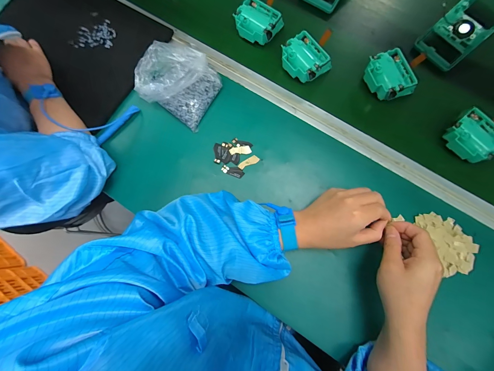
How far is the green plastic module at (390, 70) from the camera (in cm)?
41.9
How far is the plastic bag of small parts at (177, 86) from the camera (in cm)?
42.9
